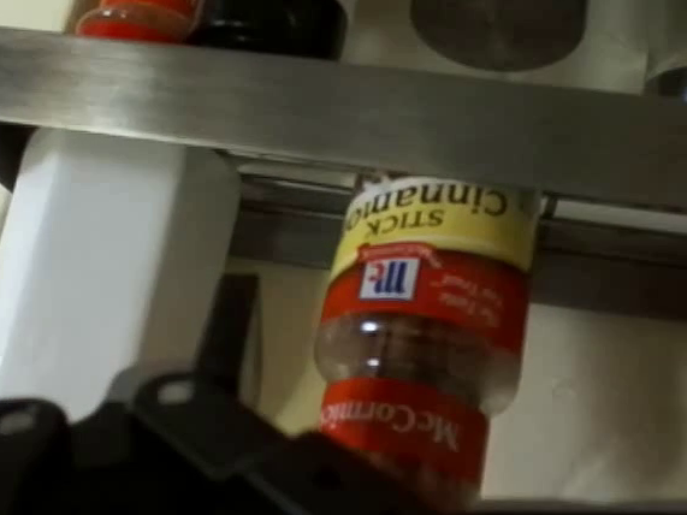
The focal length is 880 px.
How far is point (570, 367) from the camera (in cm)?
26.1
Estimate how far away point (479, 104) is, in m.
0.194
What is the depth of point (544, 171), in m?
0.188
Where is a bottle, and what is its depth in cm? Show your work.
Position in the image: (420, 333)
Edge pixels: (320, 323), (520, 355)
Apparent size = √((520 - 320)² + (355 - 323)²) = 203 px
True size ≈ 4.2 cm
Distance from the camera = focal length · true size / apparent size = 880 · 4.2 / 203 = 18.2 cm
